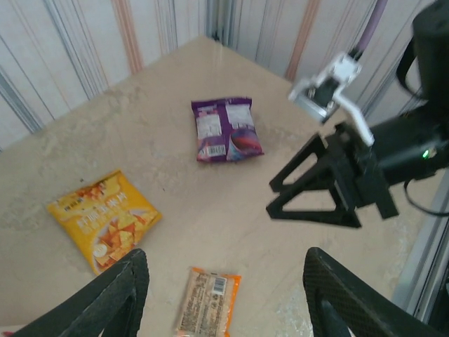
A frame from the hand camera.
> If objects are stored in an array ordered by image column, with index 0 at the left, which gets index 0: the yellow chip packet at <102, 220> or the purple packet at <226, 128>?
the yellow chip packet
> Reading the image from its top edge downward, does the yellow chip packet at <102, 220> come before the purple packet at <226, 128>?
no
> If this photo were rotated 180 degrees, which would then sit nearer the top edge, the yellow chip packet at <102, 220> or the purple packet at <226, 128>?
the yellow chip packet
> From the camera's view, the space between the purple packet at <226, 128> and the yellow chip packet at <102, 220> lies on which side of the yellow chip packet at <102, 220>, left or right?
right
